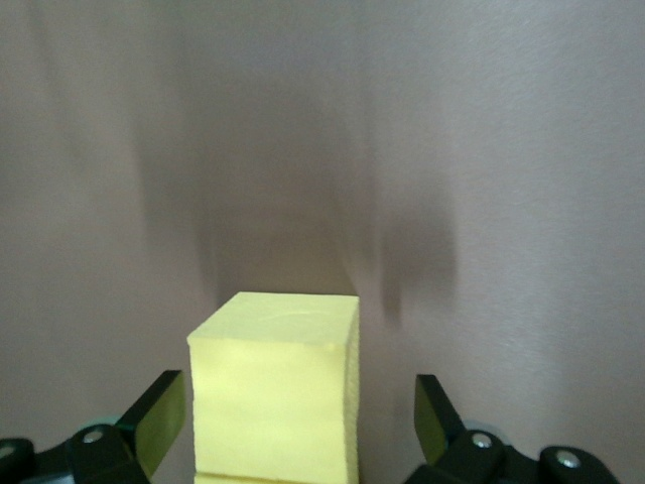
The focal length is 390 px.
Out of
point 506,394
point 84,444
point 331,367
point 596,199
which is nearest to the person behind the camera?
point 84,444

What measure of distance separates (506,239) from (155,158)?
18.1 centimetres

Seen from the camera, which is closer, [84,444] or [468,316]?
[84,444]

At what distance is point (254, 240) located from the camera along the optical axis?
8.00 inches

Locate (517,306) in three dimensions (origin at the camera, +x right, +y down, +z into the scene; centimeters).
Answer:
(8.7, 2.7, 17.6)

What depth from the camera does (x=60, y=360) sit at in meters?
0.252

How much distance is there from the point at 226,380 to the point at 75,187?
0.157 meters

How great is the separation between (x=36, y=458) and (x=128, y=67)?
0.183 metres

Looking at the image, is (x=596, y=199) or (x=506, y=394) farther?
(x=506, y=394)

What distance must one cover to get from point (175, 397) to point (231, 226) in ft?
0.299

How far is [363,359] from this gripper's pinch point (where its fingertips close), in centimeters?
4.7

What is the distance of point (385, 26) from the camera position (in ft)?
0.557

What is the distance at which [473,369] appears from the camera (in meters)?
0.186

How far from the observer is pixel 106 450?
0.098m

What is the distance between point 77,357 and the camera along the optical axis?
0.248 metres

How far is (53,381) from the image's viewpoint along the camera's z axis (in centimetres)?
25.6

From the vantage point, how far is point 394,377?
0.198 m

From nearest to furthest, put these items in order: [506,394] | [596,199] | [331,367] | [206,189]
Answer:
[331,367], [596,199], [506,394], [206,189]

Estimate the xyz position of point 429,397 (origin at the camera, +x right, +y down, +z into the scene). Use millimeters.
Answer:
(35, 51, 131)

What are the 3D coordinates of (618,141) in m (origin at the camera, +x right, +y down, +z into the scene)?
(0.118, -0.042, 0.156)

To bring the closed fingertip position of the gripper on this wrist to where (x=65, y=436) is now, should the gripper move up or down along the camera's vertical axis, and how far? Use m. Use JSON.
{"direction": "down", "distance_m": 0.067}

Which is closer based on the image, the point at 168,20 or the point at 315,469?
the point at 315,469

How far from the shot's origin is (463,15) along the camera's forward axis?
0.531 ft

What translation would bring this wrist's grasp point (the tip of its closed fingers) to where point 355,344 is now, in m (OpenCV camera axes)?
(0.024, -0.017, 0.016)

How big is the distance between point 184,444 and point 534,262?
22.2 cm

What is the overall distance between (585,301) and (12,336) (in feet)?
1.100

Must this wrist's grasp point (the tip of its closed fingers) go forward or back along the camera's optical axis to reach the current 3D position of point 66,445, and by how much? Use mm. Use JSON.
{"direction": "back", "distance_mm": 63}
